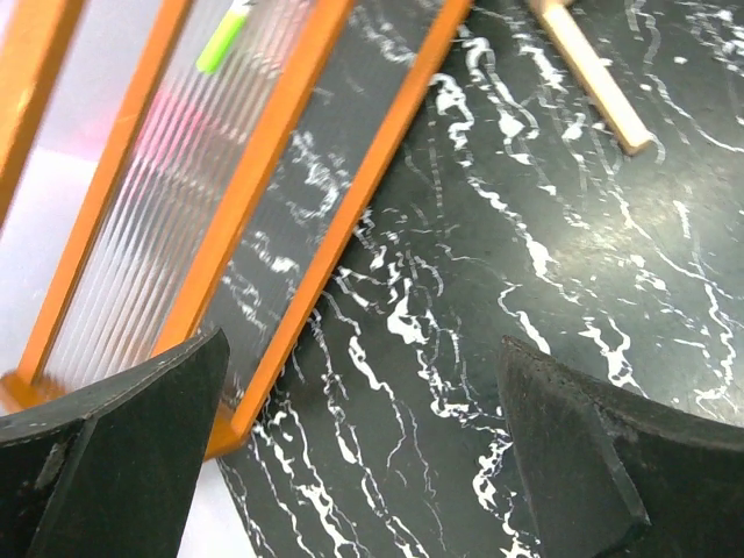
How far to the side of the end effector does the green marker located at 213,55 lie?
left: 9.7 cm
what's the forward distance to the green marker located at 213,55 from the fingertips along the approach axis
roughly 21.9 cm
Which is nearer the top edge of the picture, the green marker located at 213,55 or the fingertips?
the green marker located at 213,55
